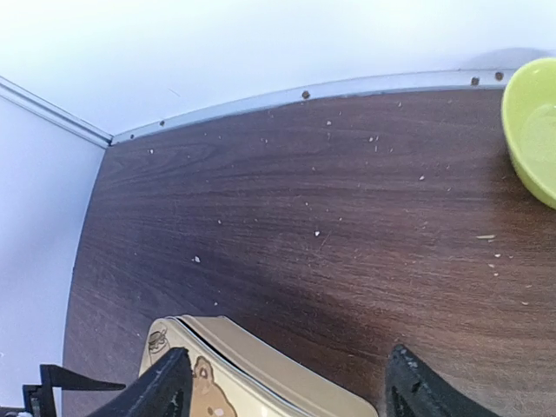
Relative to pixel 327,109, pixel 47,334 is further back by 6.3 in.
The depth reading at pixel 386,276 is 8.1 in.
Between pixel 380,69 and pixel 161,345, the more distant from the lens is pixel 380,69.
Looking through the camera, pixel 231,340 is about 8.3 in away.
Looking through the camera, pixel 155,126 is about 17.7 in away.
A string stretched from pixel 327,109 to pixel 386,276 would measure 6.6 in.
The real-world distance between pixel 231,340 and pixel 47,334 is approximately 20.9 in.
